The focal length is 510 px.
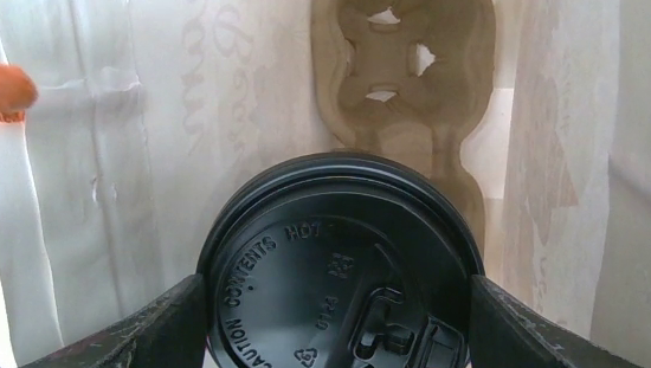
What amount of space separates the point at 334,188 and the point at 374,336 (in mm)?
43

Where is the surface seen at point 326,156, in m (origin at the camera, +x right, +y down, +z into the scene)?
(0.000, -0.007, 0.144)

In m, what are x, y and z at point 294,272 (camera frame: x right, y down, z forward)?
(-0.008, 0.025, 0.141)

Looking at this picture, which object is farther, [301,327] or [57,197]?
[301,327]

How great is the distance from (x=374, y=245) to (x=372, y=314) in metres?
0.020

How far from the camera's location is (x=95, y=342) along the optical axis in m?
0.094

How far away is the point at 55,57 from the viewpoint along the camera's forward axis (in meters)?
0.109

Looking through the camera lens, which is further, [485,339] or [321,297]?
[321,297]

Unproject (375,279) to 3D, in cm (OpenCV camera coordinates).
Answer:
(1.4, 2.7, 14.1)

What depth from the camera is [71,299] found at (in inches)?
4.57

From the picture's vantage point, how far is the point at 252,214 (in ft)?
0.459

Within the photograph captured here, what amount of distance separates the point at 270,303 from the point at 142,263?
0.036m

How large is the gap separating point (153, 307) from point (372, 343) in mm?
62

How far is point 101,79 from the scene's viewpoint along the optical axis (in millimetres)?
120

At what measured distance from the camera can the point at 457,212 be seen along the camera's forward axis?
0.467ft

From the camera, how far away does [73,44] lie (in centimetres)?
11.2

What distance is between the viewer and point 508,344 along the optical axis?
0.340ft

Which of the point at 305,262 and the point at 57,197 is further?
the point at 305,262

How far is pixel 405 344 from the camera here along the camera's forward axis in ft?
0.463

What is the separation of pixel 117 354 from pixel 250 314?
5.8 centimetres
